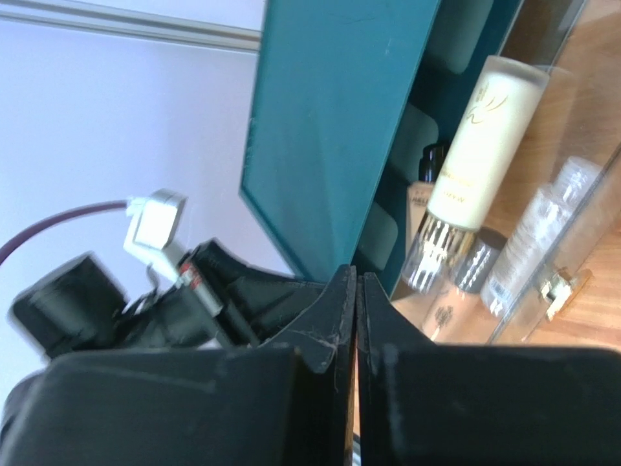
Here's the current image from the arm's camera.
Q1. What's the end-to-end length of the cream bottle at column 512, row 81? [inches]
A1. I'd put the cream bottle at column 512, row 81 at 7.6 in.

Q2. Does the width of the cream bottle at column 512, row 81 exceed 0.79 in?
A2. yes

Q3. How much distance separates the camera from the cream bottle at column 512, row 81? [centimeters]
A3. It's about 28.1 cm away.

